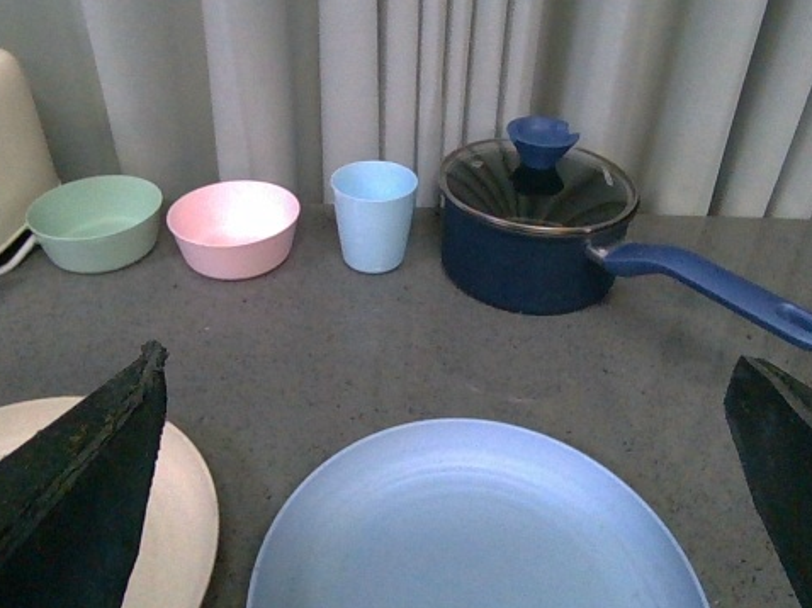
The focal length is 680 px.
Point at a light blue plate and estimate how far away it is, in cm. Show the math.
Position in the image: (440, 520)
Endpoints: (274, 521), (661, 521)
Apparent size = 661 - 274 = 387 px
True size ≈ 20.8 cm
Distance from the camera = focal length * true size / apparent size = 680 * 20.8 / 387 = 36.5 cm
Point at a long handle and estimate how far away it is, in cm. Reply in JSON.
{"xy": [790, 321], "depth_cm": 40.9}
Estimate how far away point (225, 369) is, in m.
0.496
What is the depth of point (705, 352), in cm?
52.5
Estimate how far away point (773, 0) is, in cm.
62.5
